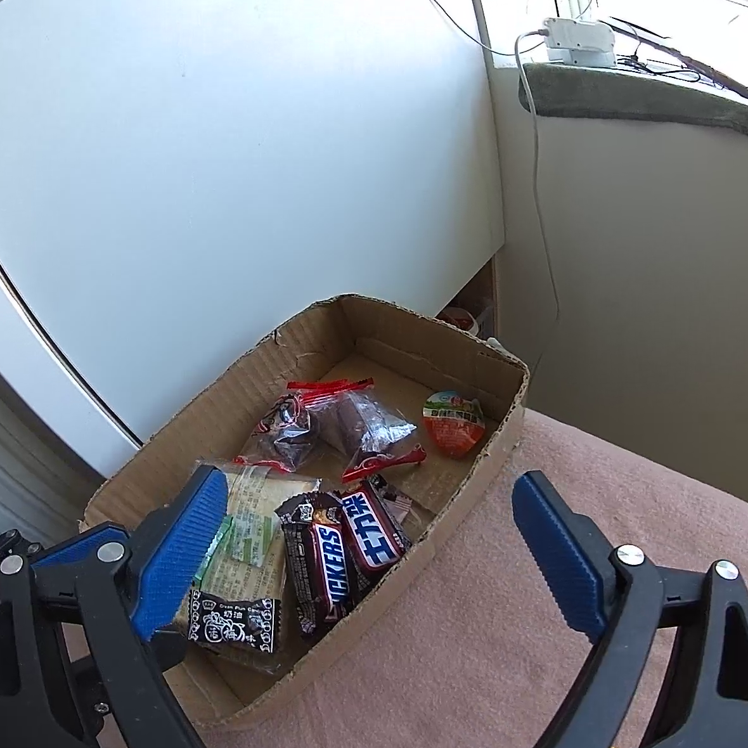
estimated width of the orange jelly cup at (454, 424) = 1.4 inches
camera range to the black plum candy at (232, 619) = 5.9 inches
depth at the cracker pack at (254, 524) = 7.5 inches
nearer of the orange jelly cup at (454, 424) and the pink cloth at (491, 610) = the pink cloth
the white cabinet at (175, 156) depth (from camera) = 8.5 inches
